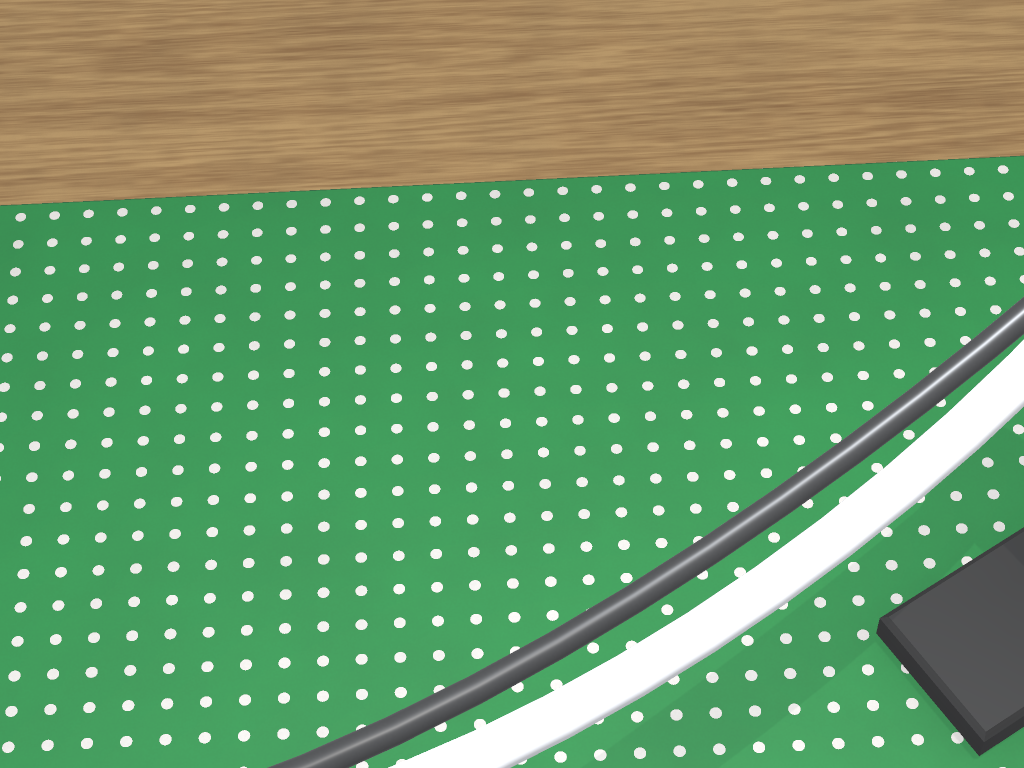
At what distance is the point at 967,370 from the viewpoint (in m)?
0.565

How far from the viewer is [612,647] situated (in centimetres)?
76.9

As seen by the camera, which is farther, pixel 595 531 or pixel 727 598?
pixel 595 531

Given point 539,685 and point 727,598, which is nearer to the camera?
point 727,598

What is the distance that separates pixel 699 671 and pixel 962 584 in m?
0.092

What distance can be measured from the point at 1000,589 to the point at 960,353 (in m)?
0.215

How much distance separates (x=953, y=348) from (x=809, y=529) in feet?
0.818

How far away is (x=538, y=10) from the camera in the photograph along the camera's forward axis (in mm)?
1872

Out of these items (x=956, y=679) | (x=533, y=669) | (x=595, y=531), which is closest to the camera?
(x=533, y=669)

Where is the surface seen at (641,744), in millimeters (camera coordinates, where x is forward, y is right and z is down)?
(750, 42, 118)

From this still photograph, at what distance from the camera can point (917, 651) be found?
0.749m

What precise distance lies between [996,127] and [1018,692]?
1.115m

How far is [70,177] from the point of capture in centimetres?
178.9

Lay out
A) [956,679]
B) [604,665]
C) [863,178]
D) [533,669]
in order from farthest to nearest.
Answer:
[863,178] → [956,679] → [604,665] → [533,669]

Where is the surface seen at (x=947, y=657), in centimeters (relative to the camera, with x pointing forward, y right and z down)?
(74.7, 14.2, 8.9)

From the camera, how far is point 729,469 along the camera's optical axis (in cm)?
80.6

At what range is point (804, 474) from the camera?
564mm

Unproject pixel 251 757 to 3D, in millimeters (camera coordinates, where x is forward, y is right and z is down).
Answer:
(751, -86, 123)

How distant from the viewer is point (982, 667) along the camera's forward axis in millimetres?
745

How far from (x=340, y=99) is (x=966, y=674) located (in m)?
1.164

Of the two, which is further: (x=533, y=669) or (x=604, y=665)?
(x=604, y=665)

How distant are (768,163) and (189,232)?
97.0 centimetres

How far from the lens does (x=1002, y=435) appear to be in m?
0.811
